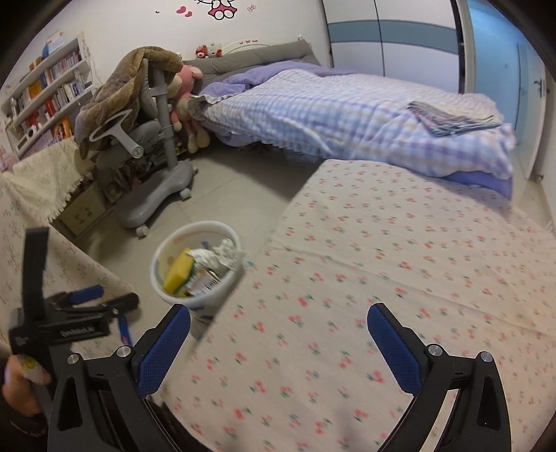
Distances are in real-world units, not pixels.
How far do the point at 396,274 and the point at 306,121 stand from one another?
23.25 inches

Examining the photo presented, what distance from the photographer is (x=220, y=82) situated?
119.6 centimetres

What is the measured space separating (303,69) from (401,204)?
151.6cm

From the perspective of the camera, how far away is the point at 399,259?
27.1 centimetres

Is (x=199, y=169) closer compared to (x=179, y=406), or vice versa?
(x=179, y=406)

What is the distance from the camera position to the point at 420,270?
252 millimetres

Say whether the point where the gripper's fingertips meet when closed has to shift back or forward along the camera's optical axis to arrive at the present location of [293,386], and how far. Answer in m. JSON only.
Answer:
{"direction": "forward", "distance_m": 0.061}

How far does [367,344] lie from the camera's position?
8.14 inches

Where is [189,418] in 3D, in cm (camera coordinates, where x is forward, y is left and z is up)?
(17.6, 10.7, -20.7)

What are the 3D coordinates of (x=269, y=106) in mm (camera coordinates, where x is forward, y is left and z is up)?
(758, 44, 576)

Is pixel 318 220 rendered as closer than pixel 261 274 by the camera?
No

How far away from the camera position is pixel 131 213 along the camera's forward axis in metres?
0.94

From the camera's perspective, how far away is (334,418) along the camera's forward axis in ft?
0.52

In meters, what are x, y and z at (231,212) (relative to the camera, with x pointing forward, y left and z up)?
(0.938, 0.214, 0.146)

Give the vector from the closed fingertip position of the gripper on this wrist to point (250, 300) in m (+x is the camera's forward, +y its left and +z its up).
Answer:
(0.154, 0.040, -0.039)

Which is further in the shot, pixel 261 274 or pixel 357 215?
pixel 357 215

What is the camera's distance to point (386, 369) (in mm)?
182

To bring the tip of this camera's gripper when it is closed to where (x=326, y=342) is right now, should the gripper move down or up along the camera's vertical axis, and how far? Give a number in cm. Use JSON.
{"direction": "down", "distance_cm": 7.2}

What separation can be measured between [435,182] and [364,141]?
22.3cm

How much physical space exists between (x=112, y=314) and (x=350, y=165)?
517mm

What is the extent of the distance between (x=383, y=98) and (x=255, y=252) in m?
0.68

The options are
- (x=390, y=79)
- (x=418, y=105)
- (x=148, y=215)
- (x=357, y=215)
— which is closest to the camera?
(x=357, y=215)

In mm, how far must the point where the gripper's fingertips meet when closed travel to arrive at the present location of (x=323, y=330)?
128

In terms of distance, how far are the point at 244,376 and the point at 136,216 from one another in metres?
1.04

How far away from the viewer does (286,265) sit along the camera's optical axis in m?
0.31

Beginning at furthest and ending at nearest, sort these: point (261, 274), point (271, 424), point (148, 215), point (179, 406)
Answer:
1. point (148, 215)
2. point (261, 274)
3. point (179, 406)
4. point (271, 424)

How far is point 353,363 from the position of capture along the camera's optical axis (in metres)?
0.20
